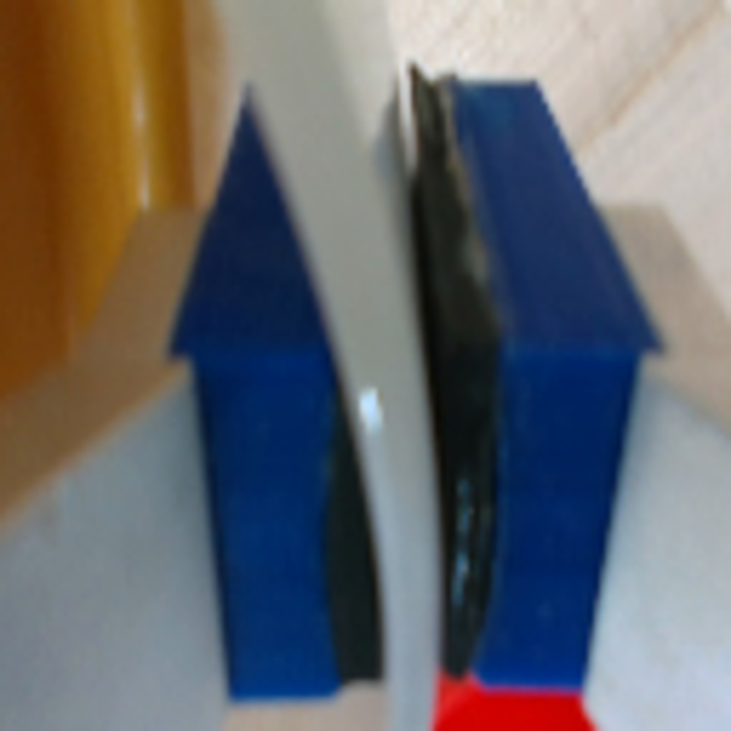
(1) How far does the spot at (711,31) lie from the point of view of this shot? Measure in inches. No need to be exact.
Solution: I'd say 8 in.
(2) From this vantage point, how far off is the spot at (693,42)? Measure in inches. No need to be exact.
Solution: That's 8 in.
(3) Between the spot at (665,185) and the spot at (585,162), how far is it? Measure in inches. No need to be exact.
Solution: About 1 in.
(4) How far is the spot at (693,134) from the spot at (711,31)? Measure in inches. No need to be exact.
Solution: That's roughly 1 in.
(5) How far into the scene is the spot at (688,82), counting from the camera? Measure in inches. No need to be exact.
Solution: The spot at (688,82) sits about 8 in away.
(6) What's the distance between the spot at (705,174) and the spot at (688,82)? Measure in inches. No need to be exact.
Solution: Just about 1 in.
